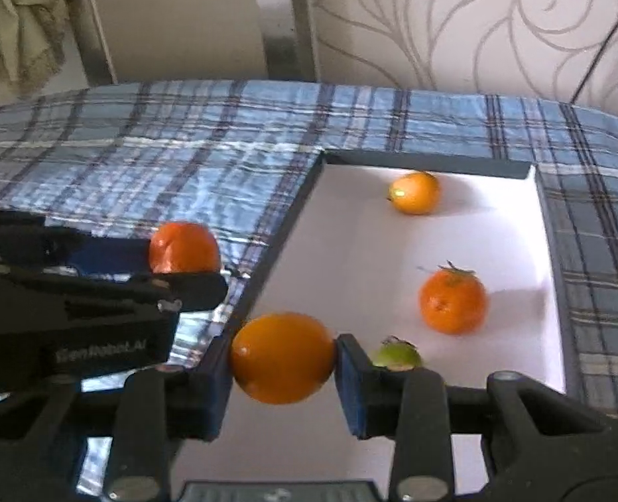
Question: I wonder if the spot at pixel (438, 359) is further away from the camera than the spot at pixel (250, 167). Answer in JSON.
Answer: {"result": false}

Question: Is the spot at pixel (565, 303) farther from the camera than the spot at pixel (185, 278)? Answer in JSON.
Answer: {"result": true}

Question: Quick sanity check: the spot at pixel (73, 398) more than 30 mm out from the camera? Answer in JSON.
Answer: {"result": true}

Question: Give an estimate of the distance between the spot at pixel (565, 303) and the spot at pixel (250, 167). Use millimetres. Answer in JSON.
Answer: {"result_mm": 308}

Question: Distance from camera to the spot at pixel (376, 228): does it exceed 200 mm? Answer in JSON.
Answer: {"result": true}

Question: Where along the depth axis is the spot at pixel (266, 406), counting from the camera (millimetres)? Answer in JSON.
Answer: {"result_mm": 248}

